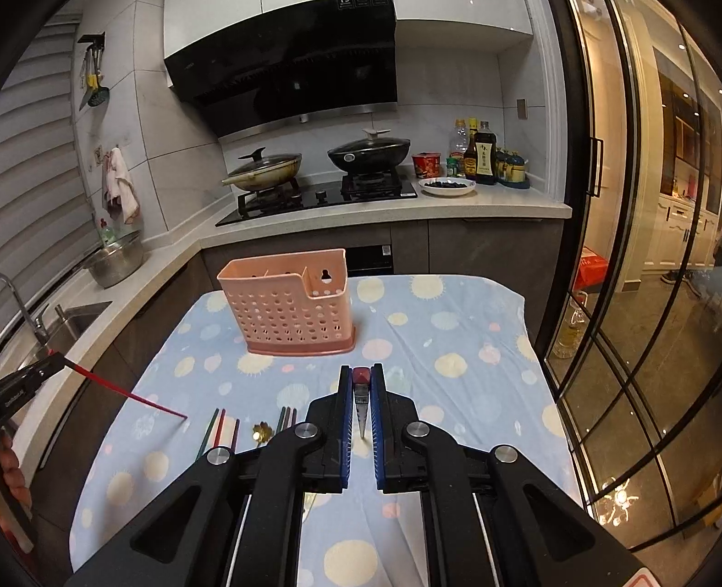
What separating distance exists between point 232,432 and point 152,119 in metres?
1.128

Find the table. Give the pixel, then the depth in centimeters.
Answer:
(422, 333), 44.7 centimeters

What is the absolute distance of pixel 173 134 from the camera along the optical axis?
0.853 m

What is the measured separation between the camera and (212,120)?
1043 millimetres

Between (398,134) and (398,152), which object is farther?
(398,134)

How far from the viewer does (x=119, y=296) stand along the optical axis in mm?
614

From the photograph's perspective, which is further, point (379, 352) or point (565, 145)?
point (565, 145)

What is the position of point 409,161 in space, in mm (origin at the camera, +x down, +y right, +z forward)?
(-634, 229, 1249)

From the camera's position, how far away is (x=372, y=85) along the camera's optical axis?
38.48 inches

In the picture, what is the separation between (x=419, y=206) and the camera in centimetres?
82.2

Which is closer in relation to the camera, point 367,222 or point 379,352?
point 379,352

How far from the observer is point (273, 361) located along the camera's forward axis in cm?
42.8

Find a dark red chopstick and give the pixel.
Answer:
(361, 403)

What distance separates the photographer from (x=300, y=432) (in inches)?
2.73

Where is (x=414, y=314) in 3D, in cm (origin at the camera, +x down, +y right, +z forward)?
(3.7, 9.3, 48.7)

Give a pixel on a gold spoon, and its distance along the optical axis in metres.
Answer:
[261,430], 0.310 metres

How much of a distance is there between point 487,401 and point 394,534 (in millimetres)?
201

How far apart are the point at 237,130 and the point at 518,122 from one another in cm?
131.8

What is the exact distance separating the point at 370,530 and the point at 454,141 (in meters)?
1.411

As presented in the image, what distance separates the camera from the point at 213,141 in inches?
45.61
